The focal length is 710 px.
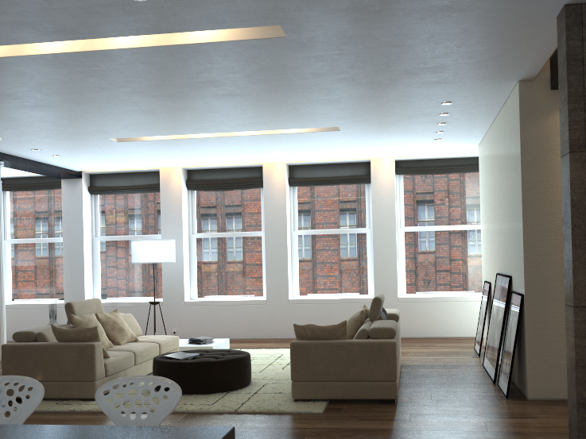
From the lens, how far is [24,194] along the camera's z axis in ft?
43.5

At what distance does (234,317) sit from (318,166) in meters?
2.99

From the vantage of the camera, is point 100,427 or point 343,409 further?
point 343,409

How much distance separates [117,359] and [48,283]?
20.2ft

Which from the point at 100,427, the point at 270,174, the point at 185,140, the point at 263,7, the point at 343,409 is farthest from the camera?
the point at 270,174

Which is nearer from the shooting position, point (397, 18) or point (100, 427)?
point (100, 427)

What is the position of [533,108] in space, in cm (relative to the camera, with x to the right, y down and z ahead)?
(225, -104, 660)

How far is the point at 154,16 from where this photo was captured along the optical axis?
470 cm

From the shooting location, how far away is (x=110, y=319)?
28.1 feet

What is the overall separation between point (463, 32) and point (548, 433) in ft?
10.1

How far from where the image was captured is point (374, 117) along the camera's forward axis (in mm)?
8268

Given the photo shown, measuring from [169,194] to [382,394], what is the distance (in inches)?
273

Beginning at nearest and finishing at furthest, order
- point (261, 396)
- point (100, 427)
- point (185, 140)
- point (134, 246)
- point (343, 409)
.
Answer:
point (100, 427)
point (343, 409)
point (261, 396)
point (185, 140)
point (134, 246)

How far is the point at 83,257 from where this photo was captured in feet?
41.3

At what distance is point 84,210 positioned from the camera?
41.7ft

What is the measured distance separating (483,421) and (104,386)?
3468 millimetres

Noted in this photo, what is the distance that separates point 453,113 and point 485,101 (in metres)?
0.67

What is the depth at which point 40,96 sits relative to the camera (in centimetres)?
687

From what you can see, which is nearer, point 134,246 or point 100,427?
point 100,427

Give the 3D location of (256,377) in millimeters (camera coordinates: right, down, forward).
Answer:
(-421, 1822, 8059)

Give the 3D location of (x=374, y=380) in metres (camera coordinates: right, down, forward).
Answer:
(0.76, 1.50, 6.50)

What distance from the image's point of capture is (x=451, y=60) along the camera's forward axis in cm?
590

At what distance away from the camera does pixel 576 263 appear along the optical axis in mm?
4520
